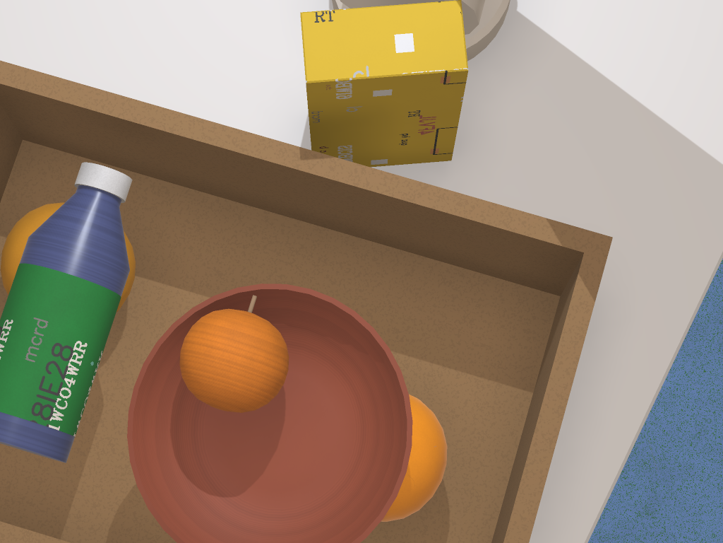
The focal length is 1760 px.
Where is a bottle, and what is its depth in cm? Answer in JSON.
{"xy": [62, 314], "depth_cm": 95.4}
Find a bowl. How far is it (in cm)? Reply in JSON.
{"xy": [283, 447], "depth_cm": 99.4}
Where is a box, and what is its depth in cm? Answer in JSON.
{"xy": [385, 81], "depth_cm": 95.4}
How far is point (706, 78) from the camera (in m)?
1.128
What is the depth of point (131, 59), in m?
1.130
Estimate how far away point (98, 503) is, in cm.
106.4
